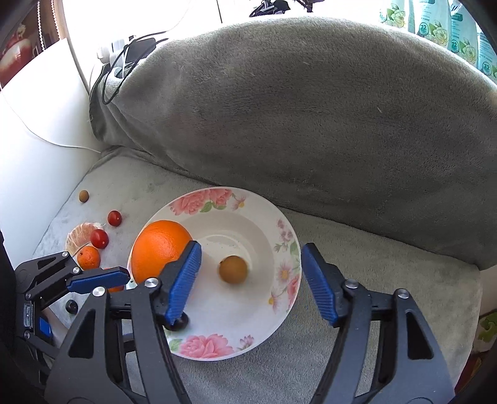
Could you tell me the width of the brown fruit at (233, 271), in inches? 1.0
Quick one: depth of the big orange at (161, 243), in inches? 5.7
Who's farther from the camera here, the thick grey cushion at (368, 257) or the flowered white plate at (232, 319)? thick grey cushion
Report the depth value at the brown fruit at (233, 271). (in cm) 16.1
